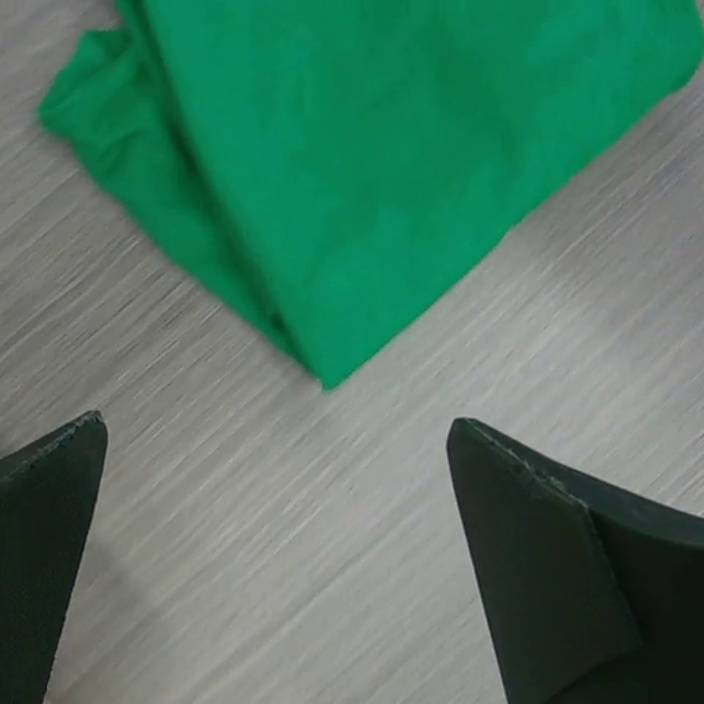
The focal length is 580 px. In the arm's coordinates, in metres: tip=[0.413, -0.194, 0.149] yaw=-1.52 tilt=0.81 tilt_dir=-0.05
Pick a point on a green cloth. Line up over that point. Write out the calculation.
Green cloth: at (327, 157)
Where the gripper would land: (254, 371)
Error right in the picture ≈ 0.032 m
Error up in the picture ≈ 0.097 m
Picture right, in the arm's axes = (cos(yaw), sin(yaw)) = (cos(-1.52), sin(-1.52)) = (0.051, -0.999)
Picture up, in the arm's axes = (-sin(yaw), cos(yaw)) = (0.999, 0.051)
Move = error right × picture right + error up × picture up = 0.032 × (0.051, -0.999) + 0.097 × (0.999, 0.051) = (0.099, -0.027) m
New position = tip + move = (0.413, -0.194) + (0.099, -0.027) = (0.512, -0.221) m
Length of the move = √(0.099² + (-0.027)²) = 0.103 m
Lined up already (within 0.02 m)? 0.103 ≥ 0.02, so no
